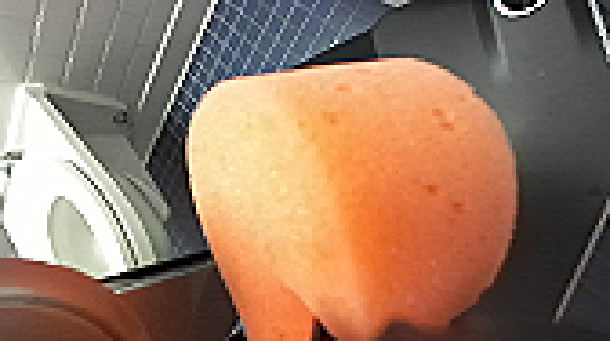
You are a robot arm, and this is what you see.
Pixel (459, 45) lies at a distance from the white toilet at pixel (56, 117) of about thirty-five inches.
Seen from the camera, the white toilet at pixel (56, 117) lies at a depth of thirty-one inches.
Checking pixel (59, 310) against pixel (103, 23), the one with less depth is pixel (59, 310).
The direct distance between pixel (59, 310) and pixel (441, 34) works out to eighteen inches.
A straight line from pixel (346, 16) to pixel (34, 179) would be thirty-three inches long.
